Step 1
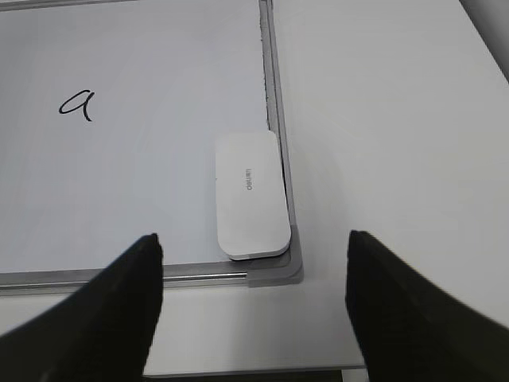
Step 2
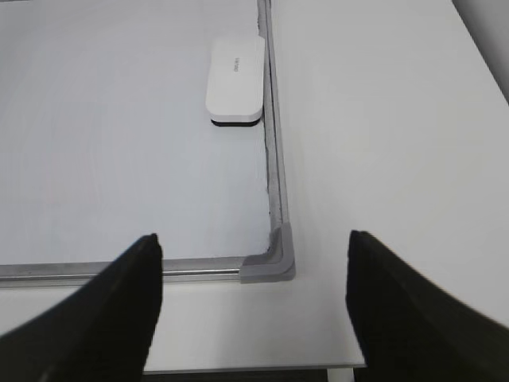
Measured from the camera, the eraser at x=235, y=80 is 16.8in away.
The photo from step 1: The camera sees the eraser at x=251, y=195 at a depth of 14.4in.
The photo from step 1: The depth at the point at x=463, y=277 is 12.7in.
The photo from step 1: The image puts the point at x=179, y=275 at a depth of 13.0in.
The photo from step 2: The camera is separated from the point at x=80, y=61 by 19.3in.
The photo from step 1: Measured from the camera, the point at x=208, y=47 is 20.0in away.
